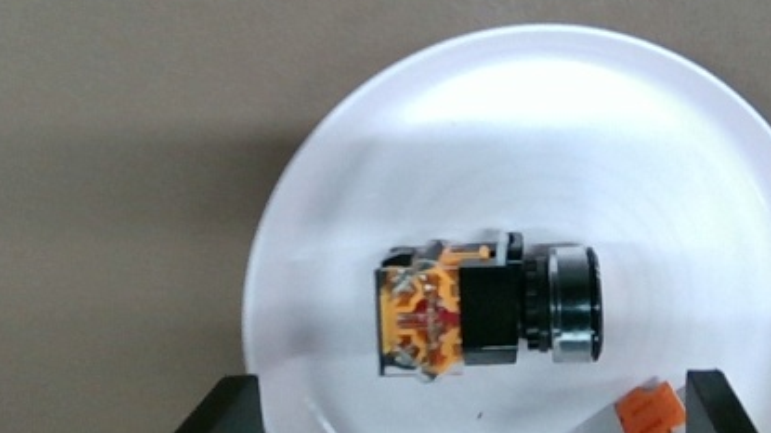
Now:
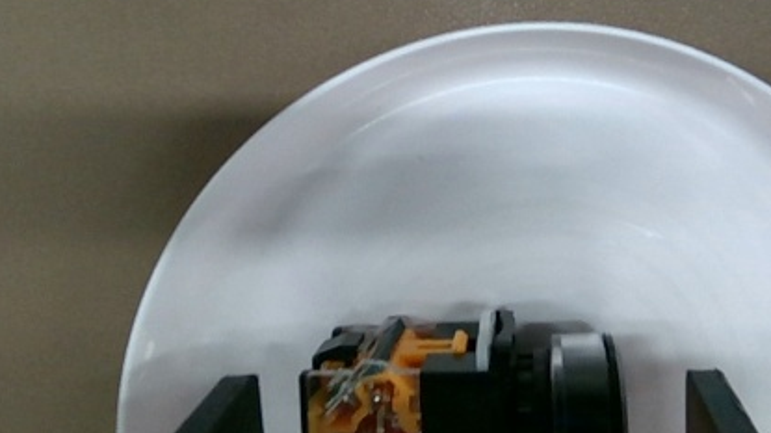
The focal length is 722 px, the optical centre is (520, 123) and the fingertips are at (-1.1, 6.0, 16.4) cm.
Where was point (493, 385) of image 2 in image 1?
[509, 278]
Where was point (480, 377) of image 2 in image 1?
[500, 271]
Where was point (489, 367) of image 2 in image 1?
[506, 264]
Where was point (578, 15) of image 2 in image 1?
[567, 19]
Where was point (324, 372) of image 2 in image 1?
[390, 269]
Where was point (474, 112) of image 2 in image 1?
[489, 92]
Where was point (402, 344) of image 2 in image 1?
[442, 255]
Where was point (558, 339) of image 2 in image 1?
[554, 250]
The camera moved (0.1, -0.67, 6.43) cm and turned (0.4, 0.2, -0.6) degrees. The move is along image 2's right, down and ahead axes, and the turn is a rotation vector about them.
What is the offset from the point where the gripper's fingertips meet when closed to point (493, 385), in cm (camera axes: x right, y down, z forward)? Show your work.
Match in image 1: (509, 278)
Lens distortion: small
Without the rotation = (509, 278) rotated by (-0.4, -0.2, 0.6) degrees = (505, 283)
Parallax in y = 283 - 385 = -102 px
Pixels from centre = 283 - 123 = 160 px
Depth = (focal length × move down - pixels from centre × move ahead) / parallax = (722 × (-0.67) - 160 × 6.43) / (-102) = (-483.74 - 1028.8) / (-102) = -1512.54 / (-102) = 14.8 cm
Right of the camera = (x - centre x) × depth / focal length = (493 - 520) × 14.8 / 722 = -0.6 cm
Down from the camera = (y - centre y) × depth / focal length = (385 - 123) × 14.8 / 722 = 5.4 cm
From the fingertips = (right, down, depth) - fingertips = (-0.6, 5.4, 14.8) - (-1.1, 6.0, 16.4) = (0.5, -0.6, -1.6) cm
Would the fingertips close on that exact spot? yes
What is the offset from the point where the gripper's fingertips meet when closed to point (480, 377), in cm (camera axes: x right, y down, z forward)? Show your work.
Match in image 1: (500, 271)
Lens distortion: small
Without the rotation = (500, 271) rotated by (-0.4, -0.2, 0.6) degrees = (496, 276)
Parallax in y = 276 - 377 = -101 px
Pixels from centre = 276 - 123 = 153 px
Depth = (focal length × move down - pixels from centre × move ahead) / parallax = (722 × (-0.67) - 153 × 6.43) / (-101) = (-483.74 - 983.79) / (-101) = -1467.53 / (-101) = 14.5 cm
Right of the camera = (x - centre x) × depth / focal length = (480 - 520) × 14.5 / 722 = -0.8 cm
Down from the camera = (y - centre y) × depth / focal length = (377 - 123) × 14.5 / 722 = 5.1 cm
From the fingertips = (right, down, depth) - fingertips = (-0.8, 5.1, 14.5) - (-1.1, 6.0, 16.4) = (0.3, -0.9, -1.9) cm
Would the fingertips close on that exact spot? maybe
